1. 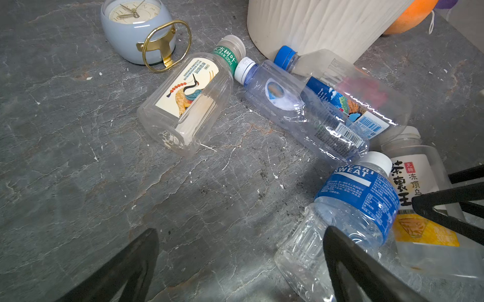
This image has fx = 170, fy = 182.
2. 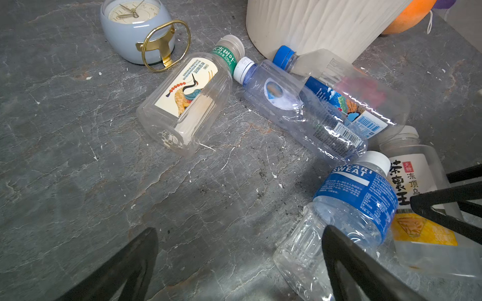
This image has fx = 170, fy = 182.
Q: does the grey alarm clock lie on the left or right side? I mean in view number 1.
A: left
